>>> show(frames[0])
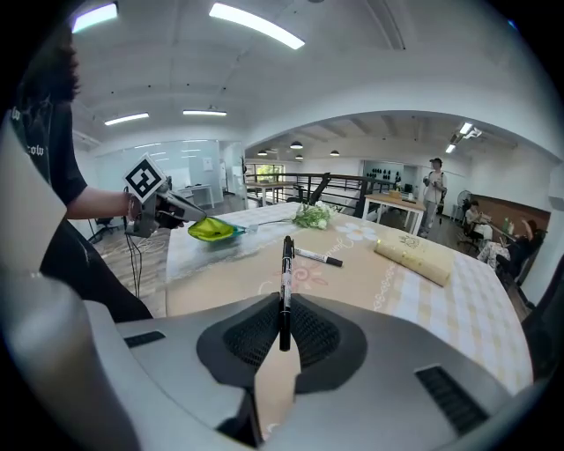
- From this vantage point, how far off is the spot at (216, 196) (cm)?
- 447.2 centimeters
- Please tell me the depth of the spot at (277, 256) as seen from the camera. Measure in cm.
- 34.0 centimeters
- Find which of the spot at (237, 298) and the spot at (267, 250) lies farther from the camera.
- the spot at (267, 250)
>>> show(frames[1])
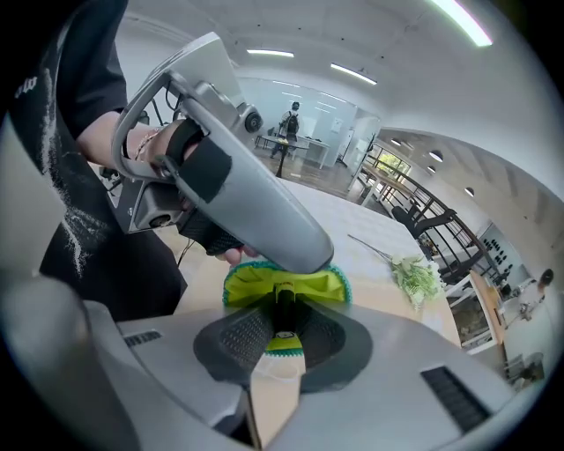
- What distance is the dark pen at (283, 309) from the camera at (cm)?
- 7.6 centimeters
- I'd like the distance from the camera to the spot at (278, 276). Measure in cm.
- 7.7 centimeters
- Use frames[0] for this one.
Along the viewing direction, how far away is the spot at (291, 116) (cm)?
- 283.6 centimeters
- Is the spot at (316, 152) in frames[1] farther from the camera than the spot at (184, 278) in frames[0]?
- yes
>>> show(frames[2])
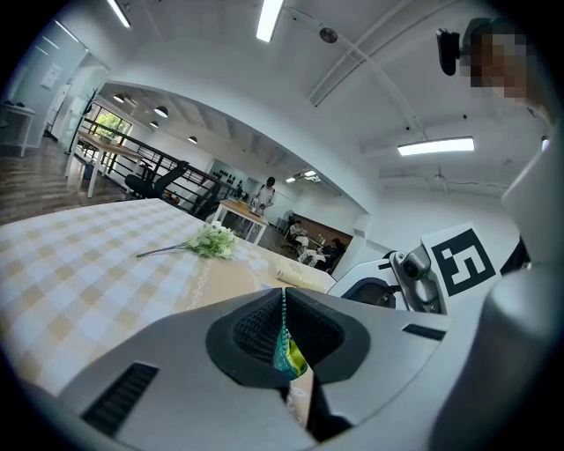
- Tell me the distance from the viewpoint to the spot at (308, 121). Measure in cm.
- 244.6 centimeters
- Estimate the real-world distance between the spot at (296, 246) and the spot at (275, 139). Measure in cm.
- 323.2 centimeters
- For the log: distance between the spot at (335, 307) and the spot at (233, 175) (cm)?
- 534.8 centimeters
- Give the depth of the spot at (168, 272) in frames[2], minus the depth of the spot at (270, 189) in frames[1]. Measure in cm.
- 17.8 centimeters
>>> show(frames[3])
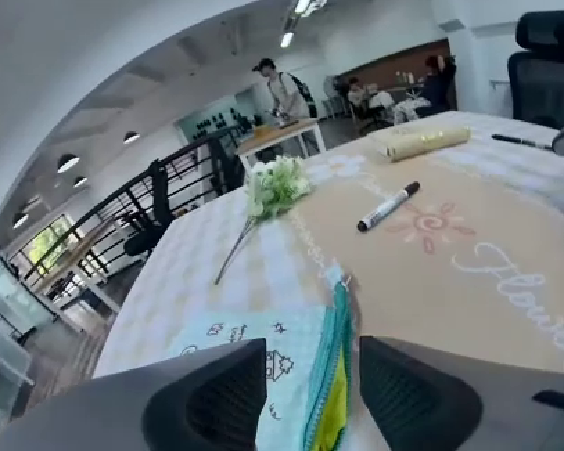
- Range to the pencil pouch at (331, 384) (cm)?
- 13.1 centimeters
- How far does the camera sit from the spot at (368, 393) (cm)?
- 7.2 centimeters
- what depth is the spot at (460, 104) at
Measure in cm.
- 238.2 centimeters
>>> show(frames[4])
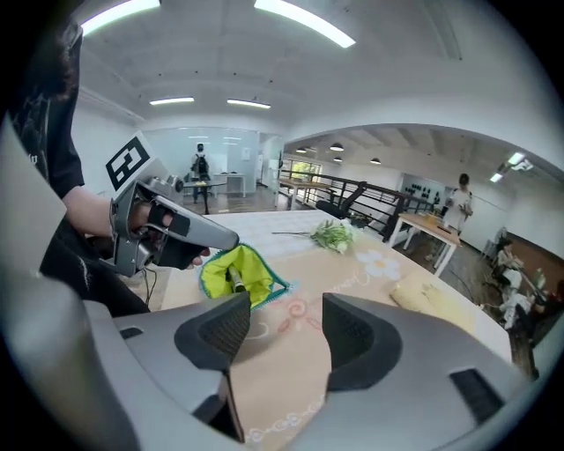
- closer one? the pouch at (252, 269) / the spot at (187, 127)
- the pouch at (252, 269)
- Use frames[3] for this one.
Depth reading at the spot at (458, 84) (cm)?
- 225.8 centimeters
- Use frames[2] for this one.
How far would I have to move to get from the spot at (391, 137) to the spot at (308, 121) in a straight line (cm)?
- 185.7 centimeters
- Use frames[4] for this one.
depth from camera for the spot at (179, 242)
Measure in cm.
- 14.4 centimeters
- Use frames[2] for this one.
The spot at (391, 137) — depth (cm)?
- 206.6 centimeters
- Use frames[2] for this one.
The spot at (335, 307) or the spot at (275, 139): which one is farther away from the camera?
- the spot at (275, 139)
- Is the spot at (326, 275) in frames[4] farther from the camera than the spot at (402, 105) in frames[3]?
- no
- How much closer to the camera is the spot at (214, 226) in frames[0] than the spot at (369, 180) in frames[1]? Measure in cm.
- 346.7 centimeters
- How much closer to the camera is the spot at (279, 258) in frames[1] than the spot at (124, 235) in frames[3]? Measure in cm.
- 238.9 centimeters
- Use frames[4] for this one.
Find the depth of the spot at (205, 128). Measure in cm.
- 335.0 centimeters
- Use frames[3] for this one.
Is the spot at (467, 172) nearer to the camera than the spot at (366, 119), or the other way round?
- the spot at (467, 172)
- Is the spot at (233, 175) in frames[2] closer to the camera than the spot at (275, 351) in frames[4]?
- no
